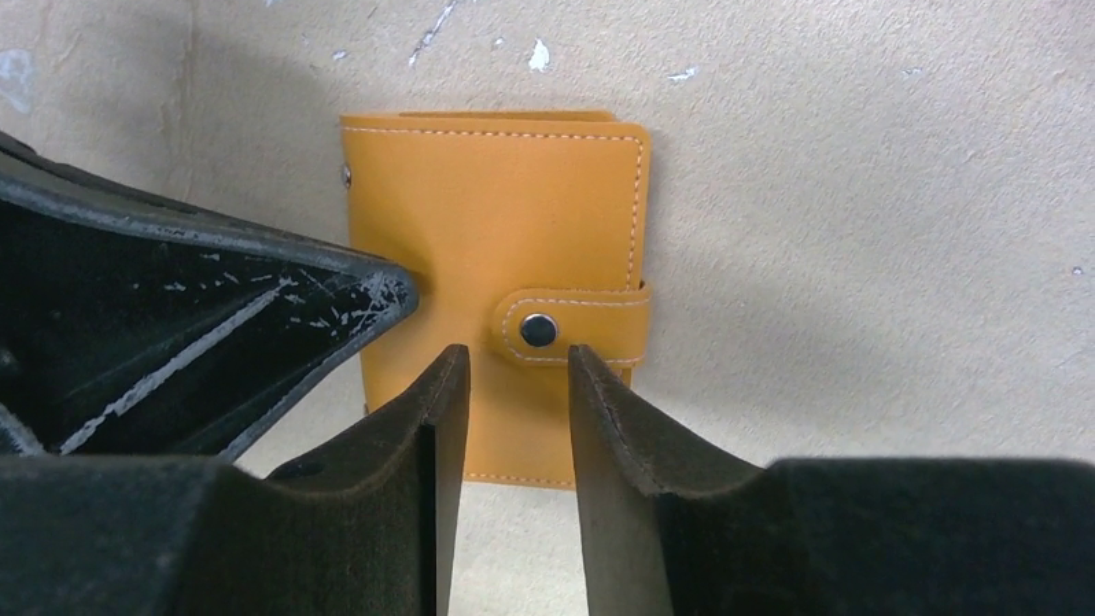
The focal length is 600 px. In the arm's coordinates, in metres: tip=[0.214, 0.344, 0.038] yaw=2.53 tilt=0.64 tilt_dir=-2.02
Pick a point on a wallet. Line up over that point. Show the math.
Wallet: pixel (498, 196)
Going straight down, the gripper lands at: (521, 348)
Offset right in the image ≈ -0.006 m
Offset up in the image ≈ 0.040 m
Image right, in the arm's axes = (cos(yaw), sin(yaw)) = (cos(2.53), sin(2.53)) = (-0.819, 0.574)
Image up, in the arm's axes = (-sin(yaw), cos(yaw)) = (-0.574, -0.819)
Move = offset right × image right + offset up × image up = -0.006 × (-0.819, 0.574) + 0.040 × (-0.574, -0.819) = (-0.018, -0.036) m
New position = tip + move = (0.214, 0.344) + (-0.018, -0.036) = (0.196, 0.308) m
Distance to move = √((-0.018)² + (-0.036)²) = 0.040 m
Already lined up (within 0.02 m)? 0.040 ≥ 0.02, so no
